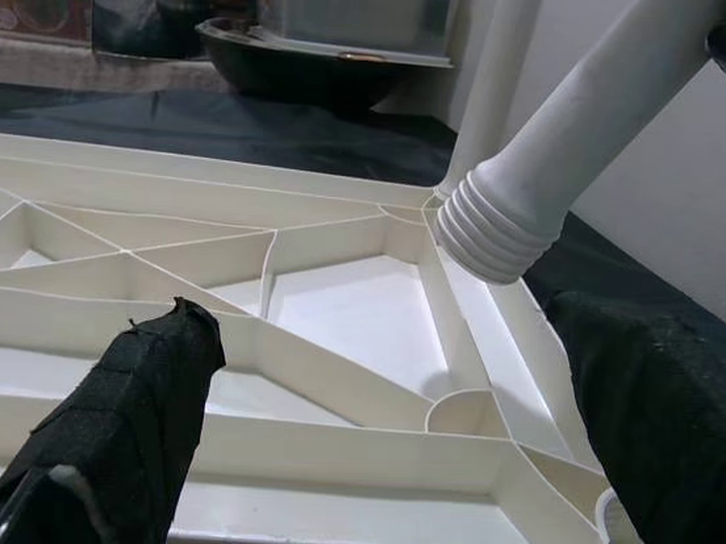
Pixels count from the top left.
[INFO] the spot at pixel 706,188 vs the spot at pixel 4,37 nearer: The spot at pixel 706,188
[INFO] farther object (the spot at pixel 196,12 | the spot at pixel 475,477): The spot at pixel 196,12
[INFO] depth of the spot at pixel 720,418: 65 millimetres
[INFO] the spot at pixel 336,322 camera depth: 310 millimetres
